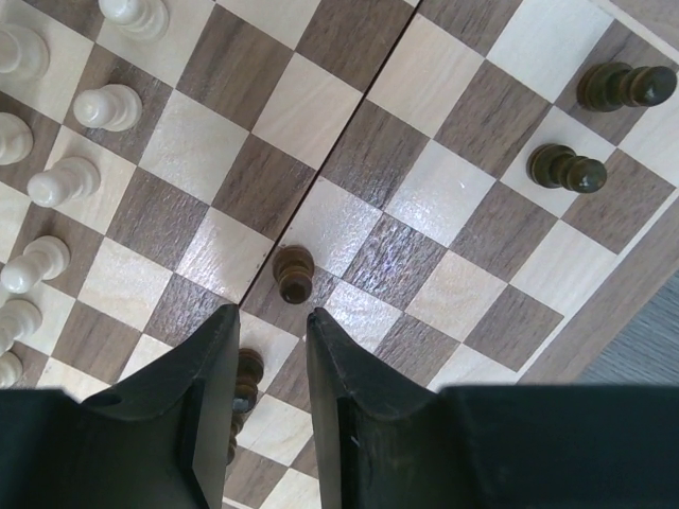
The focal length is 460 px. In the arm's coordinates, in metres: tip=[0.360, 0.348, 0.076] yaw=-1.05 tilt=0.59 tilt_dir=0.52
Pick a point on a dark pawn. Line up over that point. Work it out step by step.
Dark pawn: pixel (616, 85)
Going straight down, the gripper lands at: (271, 282)
Gap right in the image ≈ 0.109 m
Gap up in the image ≈ 0.071 m
Image right, in the arm's axes = (cos(yaw), sin(yaw)) = (cos(-1.05), sin(-1.05)) = (0.498, -0.867)
Image up, in the arm's axes = (-sin(yaw), cos(yaw)) = (0.867, 0.498)
Move = gap right × image right + gap up × image up = 0.109 × (0.498, -0.867) + 0.071 × (0.867, 0.498) = (0.116, -0.059) m
Goal = tip + move = (0.360, 0.348) + (0.116, -0.059) = (0.476, 0.289) m
Distance to move = √(0.116² + (-0.059)²) = 0.130 m
Lined up already (within 0.02 m)? 0.130 ≥ 0.02, so no
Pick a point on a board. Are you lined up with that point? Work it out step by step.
Board: pixel (348, 119)
Going straight down, the gripper lands at: (271, 282)
Gap right in the image ≈ 0.028 m
Gap up in the image ≈ 0.061 m
Image right, in the arm's axes = (cos(yaw), sin(yaw)) = (cos(-1.05), sin(-1.05)) = (0.498, -0.867)
Image up, in the arm's axes = (-sin(yaw), cos(yaw)) = (0.867, 0.498)
Move = gap right × image right + gap up × image up = 0.028 × (0.498, -0.867) + 0.061 × (0.867, 0.498) = (0.067, 0.006) m
Goal = tip + move = (0.360, 0.348) + (0.067, 0.006) = (0.427, 0.354) m
Distance to move = √(0.067² + 0.006²) = 0.067 m
Lined up (within 0.02 m)? 0.067 ≥ 0.02, so no
